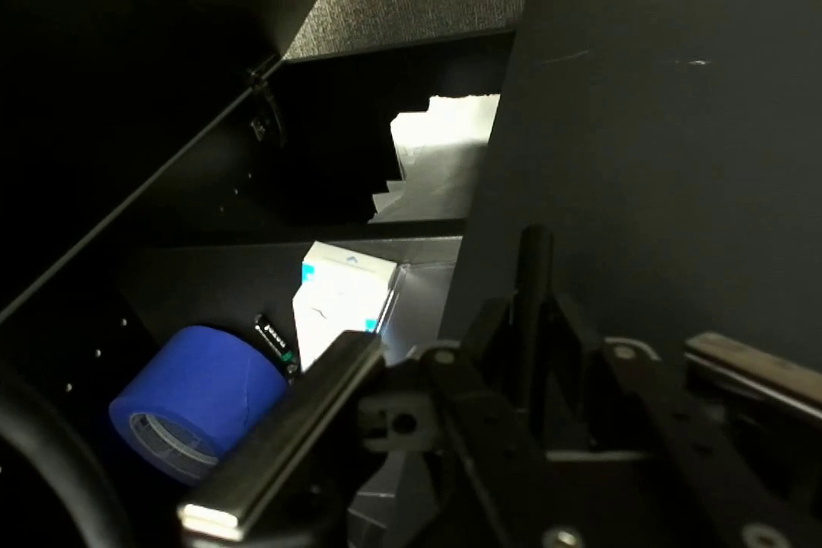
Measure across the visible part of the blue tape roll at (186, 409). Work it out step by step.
True span ≈ 12.2 cm
Edge pixels: (143, 456), (247, 344)
Apparent span = sqrt((247 - 143)^2 + (456 - 344)^2) = 153 px
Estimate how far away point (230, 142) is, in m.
0.585
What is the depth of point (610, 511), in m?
0.084
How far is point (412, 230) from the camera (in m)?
0.337
